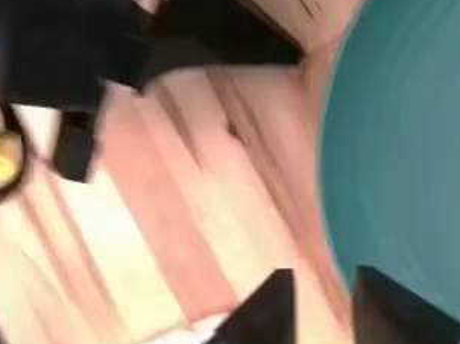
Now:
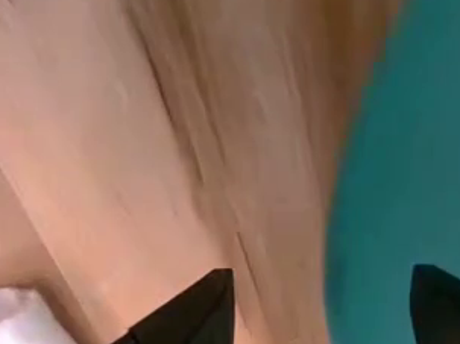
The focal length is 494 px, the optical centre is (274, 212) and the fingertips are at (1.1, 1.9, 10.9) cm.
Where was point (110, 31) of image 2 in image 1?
[248, 173]
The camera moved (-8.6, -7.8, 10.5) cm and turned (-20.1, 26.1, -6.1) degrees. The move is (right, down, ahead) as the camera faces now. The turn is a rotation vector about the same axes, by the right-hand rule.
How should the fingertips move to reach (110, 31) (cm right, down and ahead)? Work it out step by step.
In image 1: (248, 173)
Lens distortion: small
Without the rotation = (248, 173) rotated by (20.1, -26.1, 6.1) degrees = (-4, -56)
Shift in x = -4 − 110 = -114 px
Pixels from centre = -4 − 274 = -278 px
Depth = (focal length × move right − pixels from centre × move ahead) ÷ shift = (494 × (-8.6) − (-278) × 10.5) ÷ (-114) = (-4248.4 − (-2919)) ÷ (-114) = -1329.4 ÷ (-114) = 11.7 cm
Right of the camera = (x − centre x) × depth ÷ focal length = (110 − 274) × 11.7 ÷ 494 = -3.9 cm
Down from the camera = (y − centre y) × depth ÷ focal length = (31 − 212) × 11.7 ÷ 494 = -4.3 cm
Offset = (right, down, depth) − fingertips = (-3.9, -4.3, 11.7) − (1.1, 1.9, 10.9) = (-5.0, -6.2, 0.8) cm
Is that point where the fingertips would close? no
